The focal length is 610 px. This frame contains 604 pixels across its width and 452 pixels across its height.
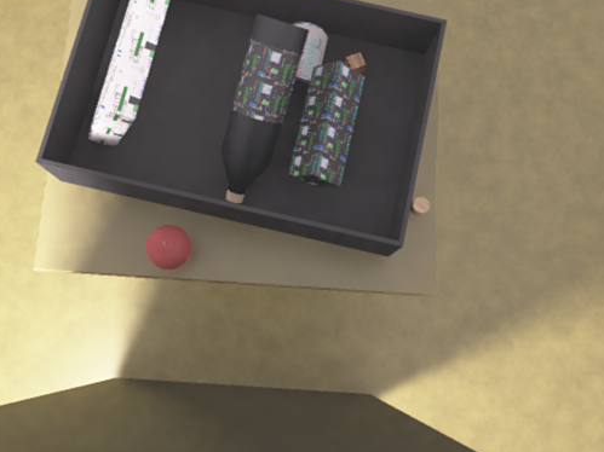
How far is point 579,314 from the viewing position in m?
1.806

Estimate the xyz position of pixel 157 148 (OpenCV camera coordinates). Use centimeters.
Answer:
(-26.1, -14.2, 109.3)

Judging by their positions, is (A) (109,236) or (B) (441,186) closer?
(A) (109,236)

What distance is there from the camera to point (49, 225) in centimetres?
106.0

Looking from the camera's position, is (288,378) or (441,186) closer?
(288,378)

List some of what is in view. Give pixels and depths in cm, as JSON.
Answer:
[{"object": "box", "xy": [326, 125], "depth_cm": 100.3}, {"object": "bottle", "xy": [260, 102], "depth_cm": 97.2}]

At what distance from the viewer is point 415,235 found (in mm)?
1090

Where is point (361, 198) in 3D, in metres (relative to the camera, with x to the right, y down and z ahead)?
(0.106, -0.049, 1.094)

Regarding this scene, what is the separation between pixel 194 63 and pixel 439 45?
44.3 centimetres

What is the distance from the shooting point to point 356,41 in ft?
3.774

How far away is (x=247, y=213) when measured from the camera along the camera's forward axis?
0.979m

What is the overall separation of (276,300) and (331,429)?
82.5 cm

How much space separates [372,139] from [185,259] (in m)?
0.400

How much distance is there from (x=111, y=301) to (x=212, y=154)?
831mm

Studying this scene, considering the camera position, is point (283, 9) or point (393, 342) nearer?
point (283, 9)

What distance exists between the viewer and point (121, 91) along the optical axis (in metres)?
0.897

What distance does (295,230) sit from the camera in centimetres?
102.9

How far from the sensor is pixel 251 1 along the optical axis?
1.100 metres
